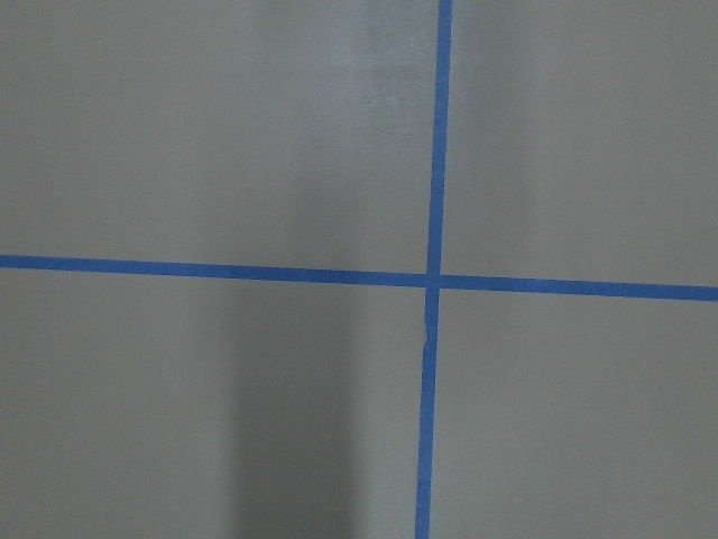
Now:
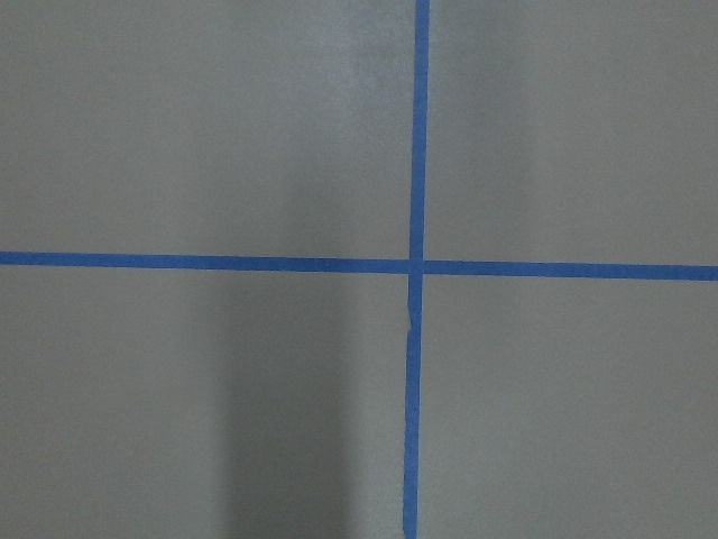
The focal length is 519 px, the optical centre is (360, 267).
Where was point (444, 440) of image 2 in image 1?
[457, 451]
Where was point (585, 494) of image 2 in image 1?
[594, 507]
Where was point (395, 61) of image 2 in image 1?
[417, 82]
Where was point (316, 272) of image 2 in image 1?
[336, 283]
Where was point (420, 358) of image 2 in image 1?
[435, 370]
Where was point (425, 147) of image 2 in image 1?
[444, 165]
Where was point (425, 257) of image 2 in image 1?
[442, 272]
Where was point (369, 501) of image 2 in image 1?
[383, 509]
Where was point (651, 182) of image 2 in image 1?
[662, 204]
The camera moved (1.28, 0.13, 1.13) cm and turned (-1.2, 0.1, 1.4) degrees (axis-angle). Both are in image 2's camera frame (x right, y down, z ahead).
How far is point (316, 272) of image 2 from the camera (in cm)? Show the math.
In image 1: (336, 283)
Lens distortion: small
With the camera's turn undone = (336, 283) rotated by (1.2, -0.1, -1.4) degrees = (335, 273)
Disparity in x = 335 - 316 = 19 px
Pixels from centre = 335 - 360 = -25 px
Depth = (focal length * move right - pixels from centre * move ahead) / disparity = (519 * 1.28 - (-25) * 1.13) / 19 = (664.32 - (-28.25)) / 19 = 692.57 / 19 = 36.5 cm
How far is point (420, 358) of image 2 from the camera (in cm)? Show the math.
In image 1: (435, 370)
Lens distortion: small
With the camera's turn undone = (435, 370) rotated by (1.2, -0.1, -1.4) degrees = (436, 357)
Disparity in x = 436 - 420 = 16 px
Pixels from centre = 436 - 360 = 76 px
Depth = (focal length * move right - pixels from centre * move ahead) / disparity = (519 * 1.28 - 76 * 1.13) / 16 = (664.32 - 85.88) / 16 = 578.44 / 16 = 36.2 cm
